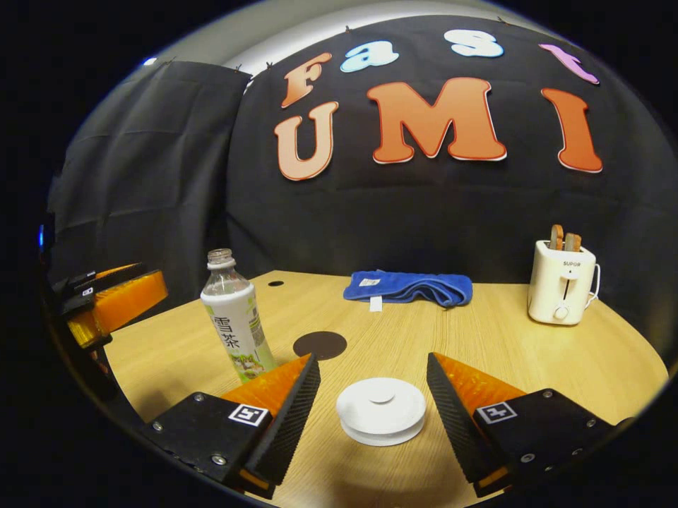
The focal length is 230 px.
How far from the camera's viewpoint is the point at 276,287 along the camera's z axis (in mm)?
747

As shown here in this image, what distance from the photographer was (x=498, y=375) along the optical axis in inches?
8.09

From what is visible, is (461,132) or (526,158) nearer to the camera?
(526,158)

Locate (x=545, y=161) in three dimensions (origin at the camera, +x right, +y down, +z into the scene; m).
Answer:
(0.494, -0.272, 0.330)

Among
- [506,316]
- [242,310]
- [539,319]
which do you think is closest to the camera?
[242,310]

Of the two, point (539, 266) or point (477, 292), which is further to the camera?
point (477, 292)

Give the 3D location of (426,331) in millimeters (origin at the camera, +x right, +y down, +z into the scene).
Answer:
(159, 165, 376)

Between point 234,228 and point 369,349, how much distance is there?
965 mm

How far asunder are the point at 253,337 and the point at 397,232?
1.725 ft

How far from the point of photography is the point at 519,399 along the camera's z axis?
51 mm

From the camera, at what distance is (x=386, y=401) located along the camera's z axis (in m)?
0.141

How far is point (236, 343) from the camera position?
0.651 feet

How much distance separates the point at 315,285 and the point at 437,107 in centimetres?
72.9

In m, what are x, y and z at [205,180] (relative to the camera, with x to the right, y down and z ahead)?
(-0.668, -0.407, 0.914)

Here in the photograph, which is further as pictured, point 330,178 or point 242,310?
point 330,178

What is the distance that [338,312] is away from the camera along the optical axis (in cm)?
50.6

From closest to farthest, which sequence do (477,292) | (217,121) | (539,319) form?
(539,319), (477,292), (217,121)

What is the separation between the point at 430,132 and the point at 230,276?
60.1cm

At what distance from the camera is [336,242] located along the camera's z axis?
0.751m

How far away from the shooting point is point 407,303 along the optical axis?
0.517 metres

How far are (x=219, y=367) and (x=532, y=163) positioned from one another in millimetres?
840

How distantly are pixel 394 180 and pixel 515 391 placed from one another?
0.620m

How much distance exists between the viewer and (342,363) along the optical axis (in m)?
0.309
